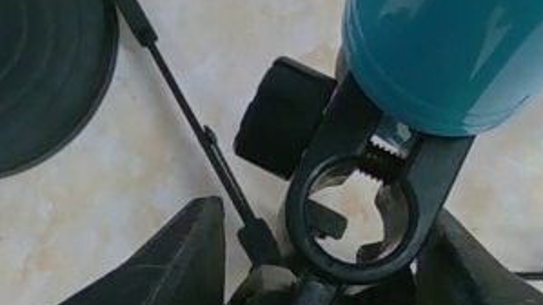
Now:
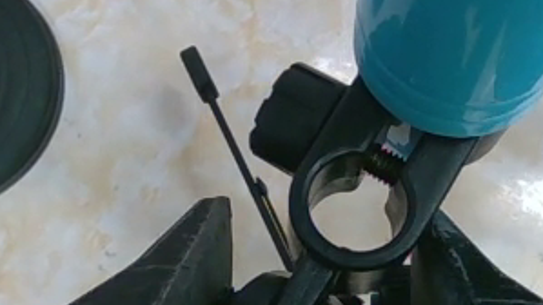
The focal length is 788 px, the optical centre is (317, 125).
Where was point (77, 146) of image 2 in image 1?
[131, 110]
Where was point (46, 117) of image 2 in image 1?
[98, 76]
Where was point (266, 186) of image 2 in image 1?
hidden
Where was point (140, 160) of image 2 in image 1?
[201, 129]
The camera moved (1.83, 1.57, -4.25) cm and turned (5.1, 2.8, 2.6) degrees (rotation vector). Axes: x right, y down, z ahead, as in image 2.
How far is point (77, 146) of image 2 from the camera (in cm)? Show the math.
In image 1: (131, 110)
Lens distortion: small
Corrected for the turn = (131, 110) rotated by (-5.1, -2.8, -2.6) degrees = (90, 190)
Shift in y = 190 - 146 = 44 px
Pixels from centre = 190 - 125 = 65 px
Depth = (focal length * move down - pixels from centre * move ahead) / shift = (788 * 1.57 - 65 * (-4.25)) / 44 = (1237.16 - (-276.25)) / 44 = 1513.41 / 44 = 34.4 cm
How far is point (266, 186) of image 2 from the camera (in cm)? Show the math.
In image 1: hidden, so can't triangulate
Depth ≈ 34.9 cm
